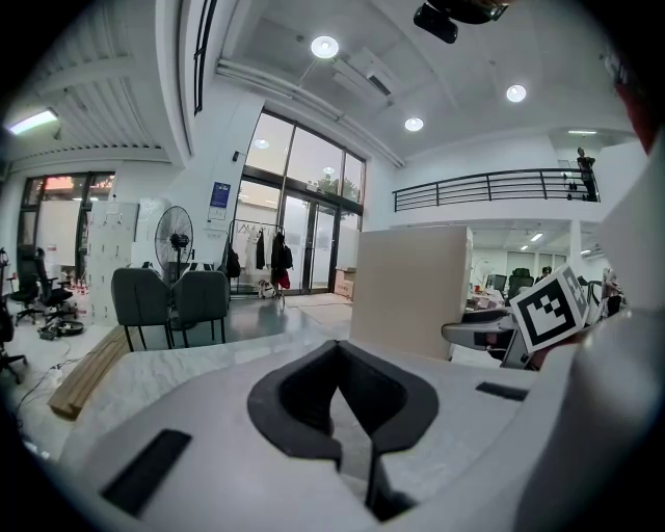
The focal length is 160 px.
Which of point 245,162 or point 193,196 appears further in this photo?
point 245,162

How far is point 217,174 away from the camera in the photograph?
2220 millimetres

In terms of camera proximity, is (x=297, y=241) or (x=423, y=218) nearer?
(x=297, y=241)

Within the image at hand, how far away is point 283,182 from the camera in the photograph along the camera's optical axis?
3218 mm

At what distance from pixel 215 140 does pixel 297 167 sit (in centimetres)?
191.3

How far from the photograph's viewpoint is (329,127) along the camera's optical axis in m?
3.434

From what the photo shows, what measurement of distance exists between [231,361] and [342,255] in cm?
426.4

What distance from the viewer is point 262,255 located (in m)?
2.676

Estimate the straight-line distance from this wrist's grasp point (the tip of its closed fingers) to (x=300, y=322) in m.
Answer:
2.387

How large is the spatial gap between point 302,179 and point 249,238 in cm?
200.3

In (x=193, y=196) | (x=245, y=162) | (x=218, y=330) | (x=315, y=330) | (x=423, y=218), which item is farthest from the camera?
(x=423, y=218)

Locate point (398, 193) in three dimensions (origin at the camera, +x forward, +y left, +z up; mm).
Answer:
(5235, -2361, 2529)

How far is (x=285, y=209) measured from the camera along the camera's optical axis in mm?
3381

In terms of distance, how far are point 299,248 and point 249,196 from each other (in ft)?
5.252

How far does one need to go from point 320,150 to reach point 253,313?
433.4 centimetres

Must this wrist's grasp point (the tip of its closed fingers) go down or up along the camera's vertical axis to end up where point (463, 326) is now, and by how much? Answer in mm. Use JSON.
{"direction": "down", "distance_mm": 30}

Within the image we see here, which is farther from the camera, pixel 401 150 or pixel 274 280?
pixel 401 150

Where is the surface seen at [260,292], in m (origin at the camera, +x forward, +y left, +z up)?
(2.731, 1.365, -0.553)

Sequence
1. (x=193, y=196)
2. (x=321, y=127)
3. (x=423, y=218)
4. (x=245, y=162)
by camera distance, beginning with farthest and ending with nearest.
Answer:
(x=423, y=218) > (x=321, y=127) > (x=245, y=162) > (x=193, y=196)

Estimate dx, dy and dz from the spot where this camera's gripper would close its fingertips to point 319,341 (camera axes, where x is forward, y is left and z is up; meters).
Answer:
(0.322, 0.050, -0.178)

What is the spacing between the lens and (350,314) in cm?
285.0

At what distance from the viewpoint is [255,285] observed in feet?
9.862

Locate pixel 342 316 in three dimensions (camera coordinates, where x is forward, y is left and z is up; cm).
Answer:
(269.5, -15.1, -95.3)

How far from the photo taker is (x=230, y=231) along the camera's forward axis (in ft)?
8.172

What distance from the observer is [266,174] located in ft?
9.745

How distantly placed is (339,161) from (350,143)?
667 millimetres

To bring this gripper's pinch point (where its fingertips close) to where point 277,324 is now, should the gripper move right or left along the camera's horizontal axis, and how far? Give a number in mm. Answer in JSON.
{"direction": "left", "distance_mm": 815}
